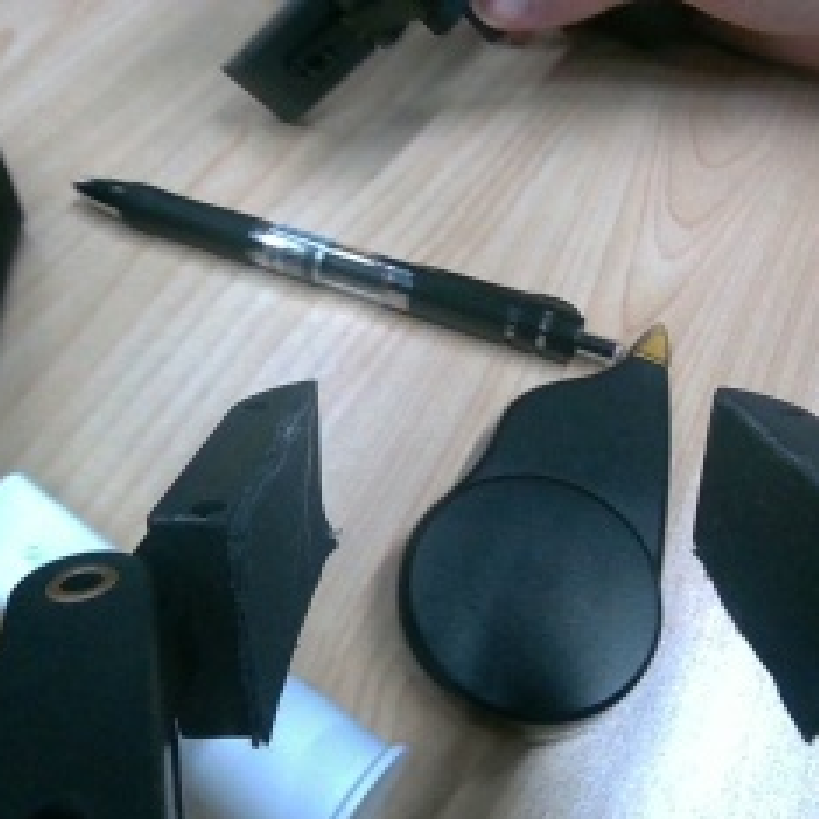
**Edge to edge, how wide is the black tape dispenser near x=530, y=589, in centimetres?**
Around 4.6 centimetres, I'd say.

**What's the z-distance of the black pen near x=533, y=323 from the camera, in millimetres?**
The depth is 184 millimetres.

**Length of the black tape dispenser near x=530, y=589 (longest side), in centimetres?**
It measures roughly 6.8 centimetres.

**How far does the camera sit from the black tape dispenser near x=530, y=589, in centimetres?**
That's 13.9 centimetres.

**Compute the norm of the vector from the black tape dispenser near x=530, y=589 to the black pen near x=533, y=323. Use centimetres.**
~7.0 centimetres

